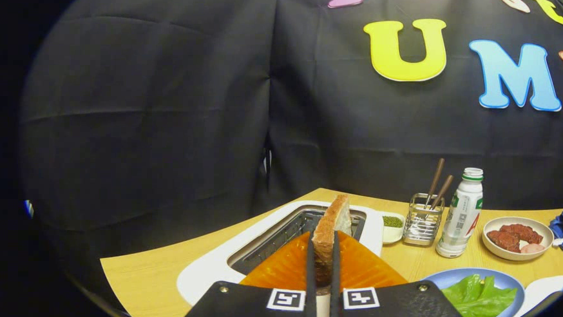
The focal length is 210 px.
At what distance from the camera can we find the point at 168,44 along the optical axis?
0.531 meters

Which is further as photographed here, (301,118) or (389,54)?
(301,118)

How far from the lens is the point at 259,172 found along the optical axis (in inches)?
36.34

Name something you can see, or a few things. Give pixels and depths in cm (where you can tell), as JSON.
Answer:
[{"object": "wooden table", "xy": [149, 284]}, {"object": "toaster", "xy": [291, 232]}, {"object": "bottle", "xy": [462, 213], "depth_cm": 23.4}, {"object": "utensil holder", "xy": [423, 220], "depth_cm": 32.6}, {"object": "blue plate", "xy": [457, 274], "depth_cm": 17.2}, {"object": "leafy greens", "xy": [477, 297]}]

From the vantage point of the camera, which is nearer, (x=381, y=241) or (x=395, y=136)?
(x=381, y=241)

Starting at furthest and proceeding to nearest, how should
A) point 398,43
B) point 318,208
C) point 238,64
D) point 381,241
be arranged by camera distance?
point 238,64
point 398,43
point 318,208
point 381,241

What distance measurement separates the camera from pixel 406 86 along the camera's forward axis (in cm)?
55.0

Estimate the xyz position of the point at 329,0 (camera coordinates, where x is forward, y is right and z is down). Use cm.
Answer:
(65.9, 16.9, -82.5)

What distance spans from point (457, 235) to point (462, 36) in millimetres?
733

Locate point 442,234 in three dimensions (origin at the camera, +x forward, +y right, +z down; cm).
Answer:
(27.7, 29.1, 17.5)

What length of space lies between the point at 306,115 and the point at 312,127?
0.061 m

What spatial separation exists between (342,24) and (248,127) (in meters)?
0.628

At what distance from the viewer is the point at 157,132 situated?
0.586 m

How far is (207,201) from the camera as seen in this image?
0.739 metres

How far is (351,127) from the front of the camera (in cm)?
68.5

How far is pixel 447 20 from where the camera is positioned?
15.22 inches

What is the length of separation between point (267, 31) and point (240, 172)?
738mm

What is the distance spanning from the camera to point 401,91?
1.848ft
